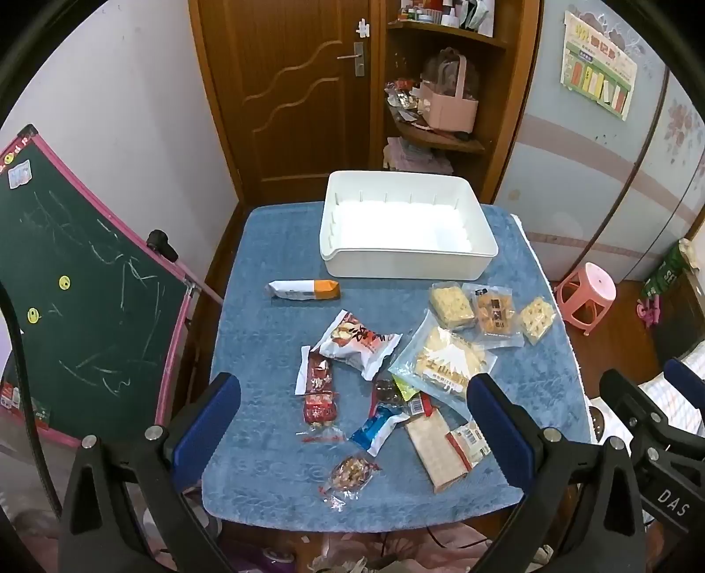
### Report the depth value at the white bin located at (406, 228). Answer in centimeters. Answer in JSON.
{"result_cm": 54.6}

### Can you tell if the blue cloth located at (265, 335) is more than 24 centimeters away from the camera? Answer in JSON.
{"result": true}

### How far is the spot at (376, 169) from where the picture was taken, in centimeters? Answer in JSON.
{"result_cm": 146.6}

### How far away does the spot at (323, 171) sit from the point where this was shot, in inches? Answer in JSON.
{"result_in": 58.0}

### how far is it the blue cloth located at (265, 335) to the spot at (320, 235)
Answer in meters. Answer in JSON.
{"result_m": 0.204}

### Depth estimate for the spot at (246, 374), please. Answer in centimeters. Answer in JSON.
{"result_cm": 42.4}

